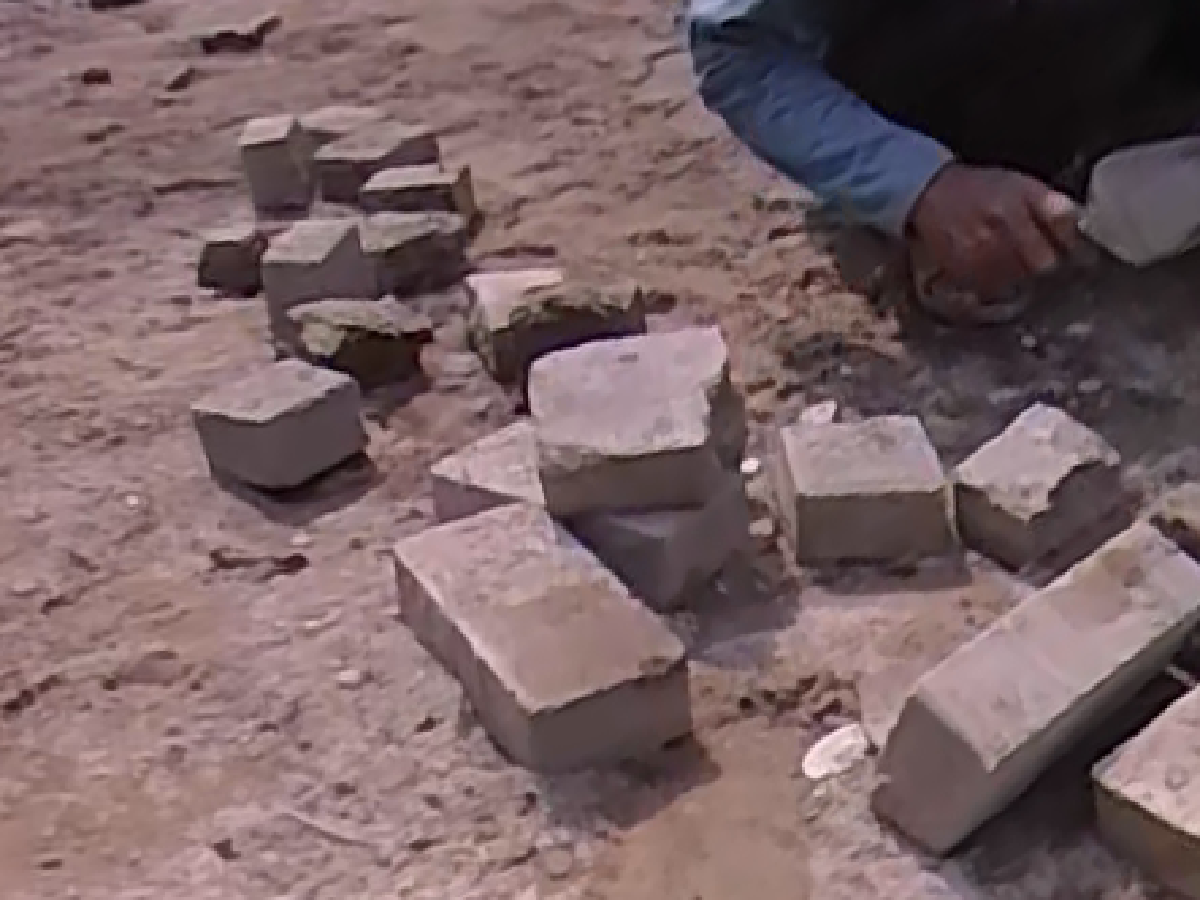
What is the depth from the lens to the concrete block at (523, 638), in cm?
95.8
